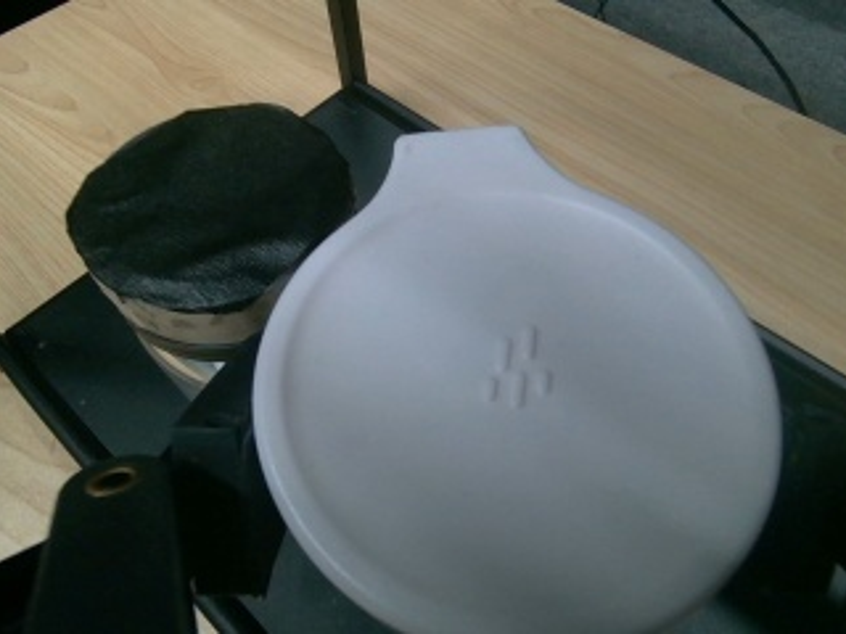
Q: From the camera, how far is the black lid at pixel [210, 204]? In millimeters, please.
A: 113 millimeters
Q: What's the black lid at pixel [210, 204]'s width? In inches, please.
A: 2.1 inches
